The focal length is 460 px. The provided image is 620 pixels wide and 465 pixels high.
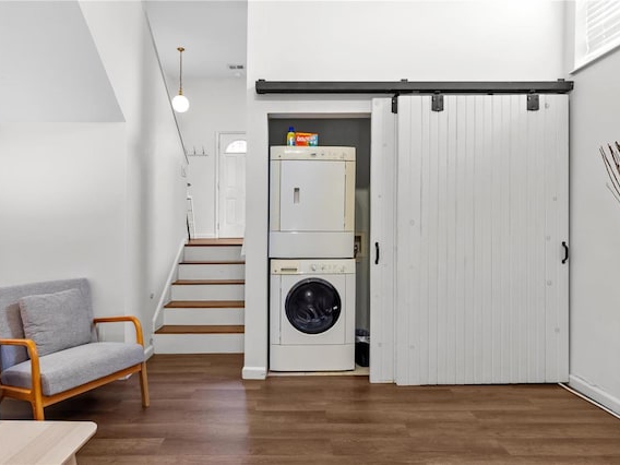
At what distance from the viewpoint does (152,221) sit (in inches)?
166

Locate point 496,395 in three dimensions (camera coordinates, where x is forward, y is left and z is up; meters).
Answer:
(3.22, -1.29, -1.14)

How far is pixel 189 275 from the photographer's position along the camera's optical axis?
493 centimetres

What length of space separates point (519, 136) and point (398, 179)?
0.94m

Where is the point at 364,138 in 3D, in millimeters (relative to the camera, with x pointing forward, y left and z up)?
(4445, -521, 914)

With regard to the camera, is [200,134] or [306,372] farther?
[200,134]

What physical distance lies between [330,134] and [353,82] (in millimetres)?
1002

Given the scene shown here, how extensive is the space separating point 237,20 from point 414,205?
11.0ft

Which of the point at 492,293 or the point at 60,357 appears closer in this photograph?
the point at 60,357

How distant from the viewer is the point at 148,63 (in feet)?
13.8

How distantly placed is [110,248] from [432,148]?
2.53m

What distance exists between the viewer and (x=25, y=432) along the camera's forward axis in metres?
1.66

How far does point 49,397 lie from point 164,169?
109 inches

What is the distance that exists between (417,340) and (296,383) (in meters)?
0.96

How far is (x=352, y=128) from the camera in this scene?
4.45 meters

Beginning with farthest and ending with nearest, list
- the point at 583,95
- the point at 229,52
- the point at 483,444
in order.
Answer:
the point at 229,52 > the point at 583,95 > the point at 483,444

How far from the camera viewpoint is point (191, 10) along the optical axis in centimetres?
499

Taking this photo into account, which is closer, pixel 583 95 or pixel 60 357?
pixel 60 357

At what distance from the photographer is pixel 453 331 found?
135 inches

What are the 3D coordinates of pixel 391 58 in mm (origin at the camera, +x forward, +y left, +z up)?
(3561, -628, 1348)

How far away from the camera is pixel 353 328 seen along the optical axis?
367cm

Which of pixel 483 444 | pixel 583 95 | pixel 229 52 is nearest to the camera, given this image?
pixel 483 444

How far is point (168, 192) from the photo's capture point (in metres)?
4.92
